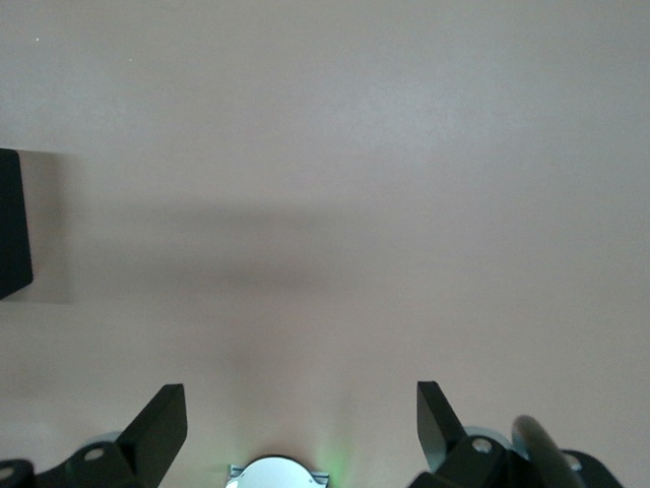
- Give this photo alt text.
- Black gripper fingers over a plain greyish surface
- From the camera's viewpoint, is the point at (401, 70) closer in than the point at (516, 374)? Yes or no?
- yes
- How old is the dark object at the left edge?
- I can't tell its age from a photo.
- how far is the point at pixel (12, 224) from the point at (524, 212) in real life
Tell me briefly.
- ~789mm
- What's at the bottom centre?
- It's a white, rounded part, cut off by the bottom edge of the picture.
- What is the depth value of the point at pixel (12, 224)? Tell me briefly.
- Approximately 597mm.
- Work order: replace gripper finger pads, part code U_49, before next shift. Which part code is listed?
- U_49
- does the point at (283, 378) exceed 1000mm in distance from the camera
Yes or no?
- no
